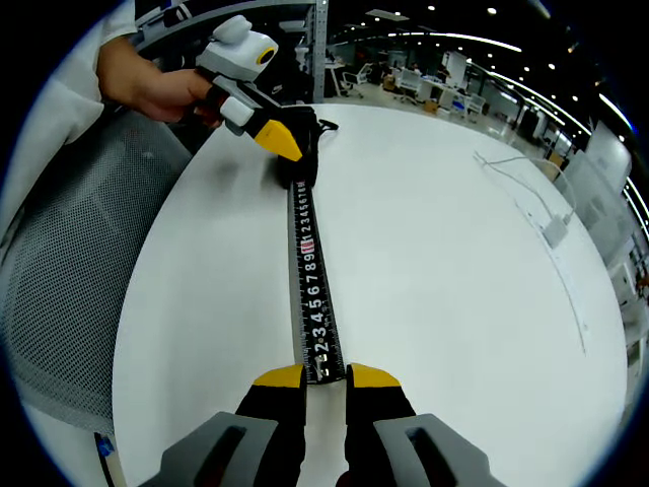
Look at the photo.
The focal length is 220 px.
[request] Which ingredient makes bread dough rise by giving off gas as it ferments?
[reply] Yeast
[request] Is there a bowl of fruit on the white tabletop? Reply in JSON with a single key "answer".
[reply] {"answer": "no"}
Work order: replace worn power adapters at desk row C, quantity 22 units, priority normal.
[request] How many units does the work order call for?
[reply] 22 units
[request] Along the viewing direction, how far away is point column 233, row 114?
[reply] 6.6 in.
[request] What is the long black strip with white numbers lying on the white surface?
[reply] A tape measure
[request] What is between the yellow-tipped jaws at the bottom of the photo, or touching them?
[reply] The end of a black measuring tape
